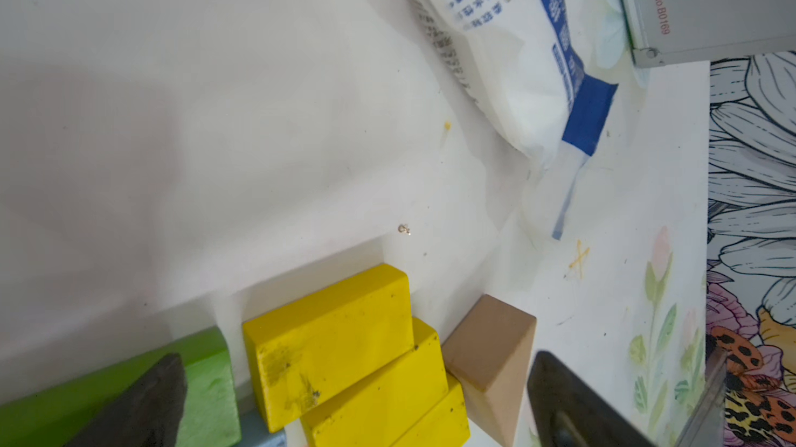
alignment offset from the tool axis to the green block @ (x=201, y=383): Left: 2 inches and down: 0 inches.
